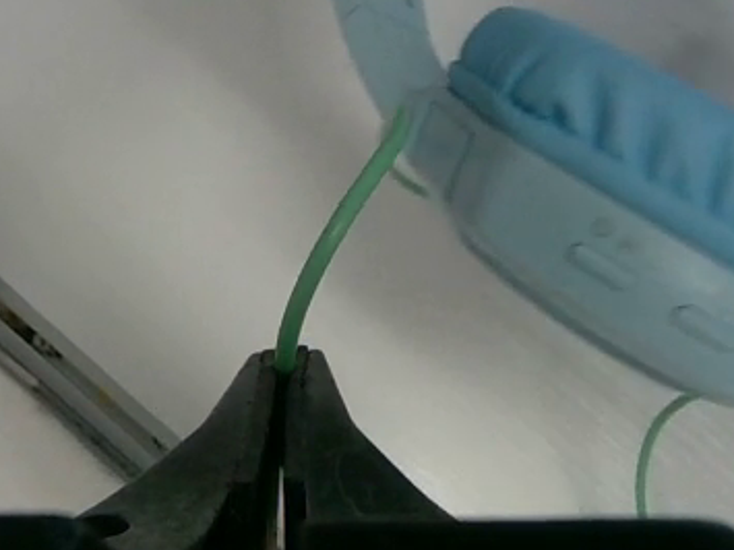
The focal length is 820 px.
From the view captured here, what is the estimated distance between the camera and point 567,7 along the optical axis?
334 millimetres

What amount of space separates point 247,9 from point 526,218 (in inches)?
9.31

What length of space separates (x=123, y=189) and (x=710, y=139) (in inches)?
11.15

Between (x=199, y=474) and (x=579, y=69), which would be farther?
(x=579, y=69)

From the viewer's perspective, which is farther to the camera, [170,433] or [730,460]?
[170,433]

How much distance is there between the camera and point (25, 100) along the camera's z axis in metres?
0.384

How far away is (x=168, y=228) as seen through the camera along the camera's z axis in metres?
0.372

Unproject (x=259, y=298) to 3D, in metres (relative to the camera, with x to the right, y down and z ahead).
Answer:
(-0.048, 0.011, 0.365)

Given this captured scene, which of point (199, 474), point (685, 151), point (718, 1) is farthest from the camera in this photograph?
point (718, 1)

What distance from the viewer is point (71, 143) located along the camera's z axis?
1.246 feet

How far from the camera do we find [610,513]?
341 millimetres

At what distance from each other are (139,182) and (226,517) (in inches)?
12.62

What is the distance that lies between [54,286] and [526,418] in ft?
0.742

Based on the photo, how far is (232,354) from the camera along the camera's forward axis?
1.211 ft

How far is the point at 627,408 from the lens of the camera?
33.7cm

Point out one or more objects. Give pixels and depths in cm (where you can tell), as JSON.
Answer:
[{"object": "earcup", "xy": [687, 172], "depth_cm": 15.5}, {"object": "cable", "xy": [346, 224]}]

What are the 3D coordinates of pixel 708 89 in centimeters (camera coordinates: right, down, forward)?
(13.3, -7.2, 32.5)

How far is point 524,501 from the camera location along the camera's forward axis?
1.139 feet
